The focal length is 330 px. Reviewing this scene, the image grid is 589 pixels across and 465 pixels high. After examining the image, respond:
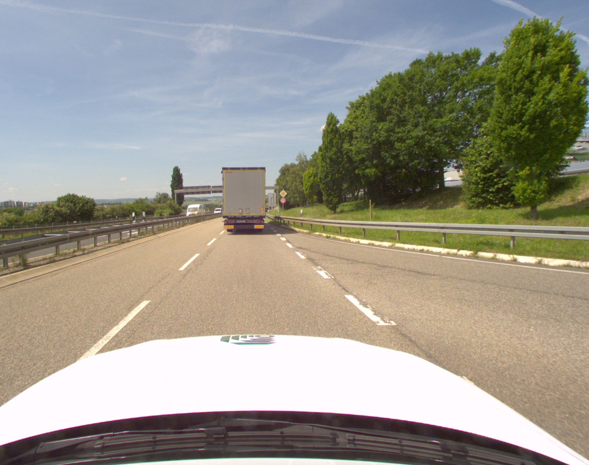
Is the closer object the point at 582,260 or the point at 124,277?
the point at 124,277

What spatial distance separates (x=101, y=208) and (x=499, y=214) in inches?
2457

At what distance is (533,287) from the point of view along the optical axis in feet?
22.3

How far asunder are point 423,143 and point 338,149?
9.38 m

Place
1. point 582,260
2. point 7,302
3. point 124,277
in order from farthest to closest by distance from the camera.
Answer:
1. point 582,260
2. point 124,277
3. point 7,302

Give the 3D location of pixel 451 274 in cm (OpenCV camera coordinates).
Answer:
(340, 89, 817)

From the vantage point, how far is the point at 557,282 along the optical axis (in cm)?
731

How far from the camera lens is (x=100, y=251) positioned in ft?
35.6

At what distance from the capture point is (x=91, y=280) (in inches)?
270

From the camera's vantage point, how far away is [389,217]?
2385 cm

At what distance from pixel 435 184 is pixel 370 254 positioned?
22.4 m

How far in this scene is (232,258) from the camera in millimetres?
10273

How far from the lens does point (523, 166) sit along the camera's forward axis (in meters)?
14.6

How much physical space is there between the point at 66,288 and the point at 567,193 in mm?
22194

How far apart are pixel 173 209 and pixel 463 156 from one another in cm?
6160

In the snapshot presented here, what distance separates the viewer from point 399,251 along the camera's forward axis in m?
11.8

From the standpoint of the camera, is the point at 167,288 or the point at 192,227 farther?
the point at 192,227

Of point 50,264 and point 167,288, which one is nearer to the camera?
point 167,288

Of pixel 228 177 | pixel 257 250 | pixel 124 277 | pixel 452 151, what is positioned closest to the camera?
pixel 124 277

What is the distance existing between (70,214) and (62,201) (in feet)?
8.91

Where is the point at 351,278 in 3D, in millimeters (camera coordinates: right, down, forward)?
(1174, 982, 7670)

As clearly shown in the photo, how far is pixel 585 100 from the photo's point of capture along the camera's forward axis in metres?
13.8

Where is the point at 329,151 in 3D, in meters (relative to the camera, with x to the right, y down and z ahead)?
(3.16, -7.83, 32.69)
